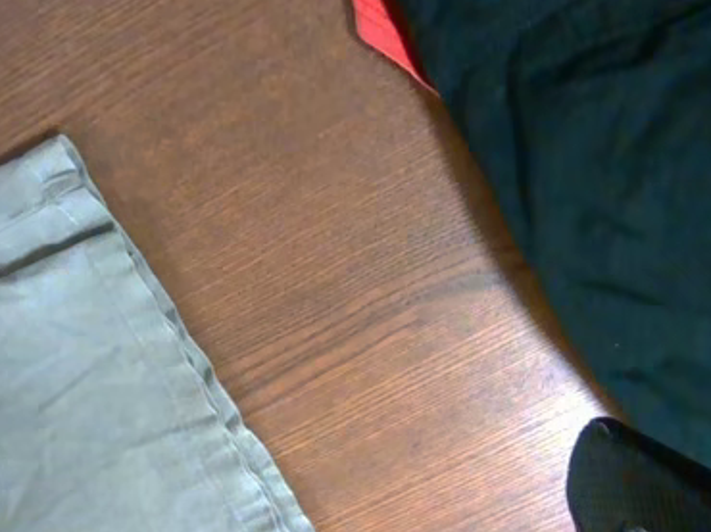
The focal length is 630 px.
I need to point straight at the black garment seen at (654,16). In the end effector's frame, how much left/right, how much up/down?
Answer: Right: 0.155 m, up: 0.041 m
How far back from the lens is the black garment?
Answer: ~0.258 m
